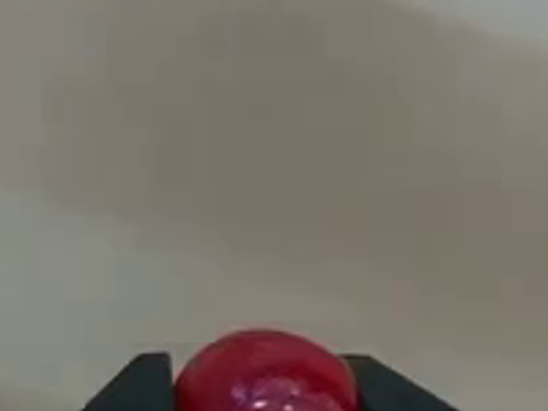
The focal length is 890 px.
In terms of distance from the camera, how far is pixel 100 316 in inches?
5.26

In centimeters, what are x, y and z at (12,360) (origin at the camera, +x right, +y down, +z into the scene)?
(-4.1, 2.4, 13.5)

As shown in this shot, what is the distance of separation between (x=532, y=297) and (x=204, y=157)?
0.168ft

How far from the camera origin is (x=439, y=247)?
130mm

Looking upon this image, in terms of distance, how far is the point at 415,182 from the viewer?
0.421ft

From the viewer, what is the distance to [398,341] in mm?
133

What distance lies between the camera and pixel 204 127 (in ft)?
0.420

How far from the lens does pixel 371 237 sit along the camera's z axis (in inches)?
5.12

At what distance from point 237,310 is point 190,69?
3.6 centimetres

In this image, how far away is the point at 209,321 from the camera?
0.437 feet

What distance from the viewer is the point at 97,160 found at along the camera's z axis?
12.9 cm

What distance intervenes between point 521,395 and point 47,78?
0.083m

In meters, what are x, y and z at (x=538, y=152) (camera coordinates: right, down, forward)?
(0.036, -0.007, 0.127)

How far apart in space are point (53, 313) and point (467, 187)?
6.4 centimetres

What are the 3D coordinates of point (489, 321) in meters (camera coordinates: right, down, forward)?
(0.031, 0.017, 0.132)

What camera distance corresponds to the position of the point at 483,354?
0.132 meters
